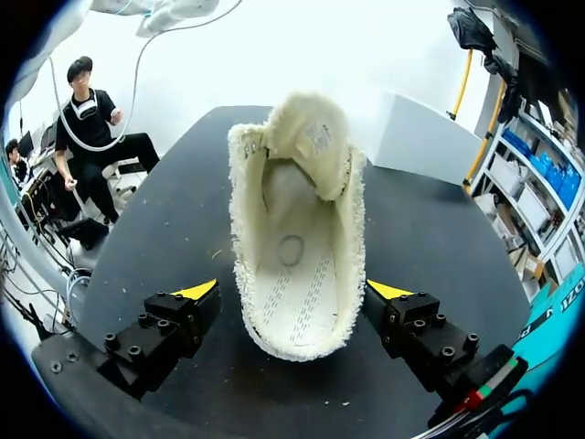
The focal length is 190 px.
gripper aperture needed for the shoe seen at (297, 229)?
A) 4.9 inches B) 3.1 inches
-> B) 3.1 inches
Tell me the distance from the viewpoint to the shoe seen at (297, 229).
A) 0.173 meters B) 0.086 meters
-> A) 0.173 meters
